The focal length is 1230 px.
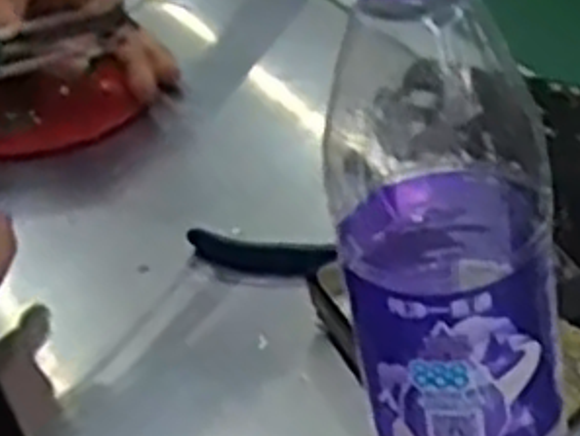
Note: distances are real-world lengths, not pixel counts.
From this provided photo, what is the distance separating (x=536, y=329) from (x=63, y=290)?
33.8 centimetres

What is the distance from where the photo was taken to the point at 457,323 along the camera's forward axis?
1.113ft

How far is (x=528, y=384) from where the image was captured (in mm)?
362

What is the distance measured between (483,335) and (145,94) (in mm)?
450

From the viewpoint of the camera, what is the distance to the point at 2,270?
0.596 meters

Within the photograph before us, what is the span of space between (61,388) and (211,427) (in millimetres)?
186

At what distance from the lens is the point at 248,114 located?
71.3cm

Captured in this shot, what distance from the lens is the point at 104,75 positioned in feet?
2.473

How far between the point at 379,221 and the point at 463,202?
0.030 metres

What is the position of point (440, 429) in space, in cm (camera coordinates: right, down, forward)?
(4.5, 6.3, 36.3)

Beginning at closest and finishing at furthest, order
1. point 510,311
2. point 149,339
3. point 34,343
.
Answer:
1. point 510,311
2. point 34,343
3. point 149,339

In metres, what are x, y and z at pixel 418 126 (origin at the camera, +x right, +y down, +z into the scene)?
(0.052, -0.037, 0.496)

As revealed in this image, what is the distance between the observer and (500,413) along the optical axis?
1.184 feet

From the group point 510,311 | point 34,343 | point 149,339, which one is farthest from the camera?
point 149,339

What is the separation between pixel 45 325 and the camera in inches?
24.76

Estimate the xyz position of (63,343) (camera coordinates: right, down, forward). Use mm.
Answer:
(-116, 65, 659)

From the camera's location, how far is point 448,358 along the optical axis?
34.7cm

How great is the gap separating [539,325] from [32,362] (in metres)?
0.348

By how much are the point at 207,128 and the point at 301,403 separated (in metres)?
0.249

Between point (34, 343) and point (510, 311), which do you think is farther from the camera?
point (34, 343)

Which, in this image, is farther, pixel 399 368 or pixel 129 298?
pixel 129 298

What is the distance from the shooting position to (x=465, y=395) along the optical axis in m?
0.354

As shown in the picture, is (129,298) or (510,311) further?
(129,298)
